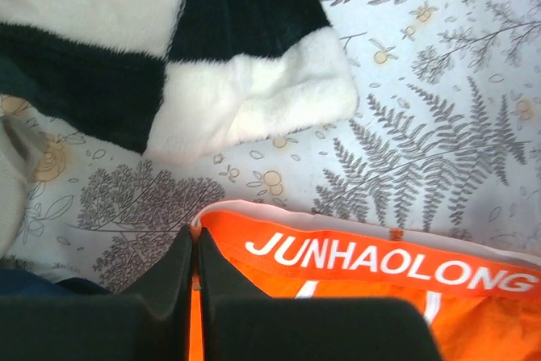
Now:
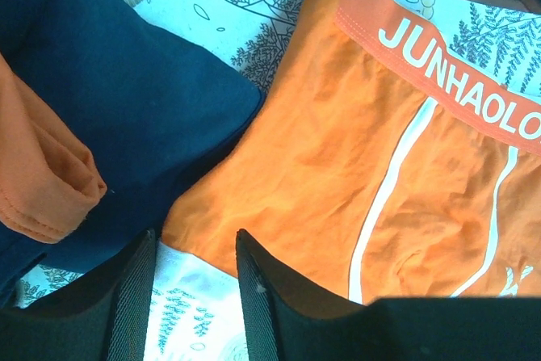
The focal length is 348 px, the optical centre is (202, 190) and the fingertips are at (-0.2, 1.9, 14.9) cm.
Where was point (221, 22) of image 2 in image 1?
[80, 244]
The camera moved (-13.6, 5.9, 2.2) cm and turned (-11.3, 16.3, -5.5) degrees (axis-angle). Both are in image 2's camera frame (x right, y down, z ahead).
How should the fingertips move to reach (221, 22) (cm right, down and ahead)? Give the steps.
Match in image 1: (80, 244)
Lens distortion: small
Without the rotation = (80, 244) rotated by (11.3, -16.3, 5.5) degrees = (-48, 159)
Parallax in x = -48 - 221 = -269 px
Pixels from centre = -48 - 202 = -250 px
Depth = (focal length × move right - pixels from centre × move ahead) / parallax = (348 × (-13.6) - (-250) × 2.2) / (-269) = (-4732.8 - (-550)) / (-269) = -4182.8 / (-269) = 15.5 cm
Right of the camera = (x - centre x) × depth / focal length = (221 - 202) × 15.5 / 348 = 0.8 cm
Down from the camera = (y - centre y) × depth / focal length = (22 - 190) × 15.5 / 348 = -7.5 cm
From the fingertips = (right, down, depth) - fingertips = (0.8, -7.5, 15.5) - (-0.2, 1.9, 14.9) = (1.0, -9.4, 0.6) cm
Would the fingertips close on that exact spot? no
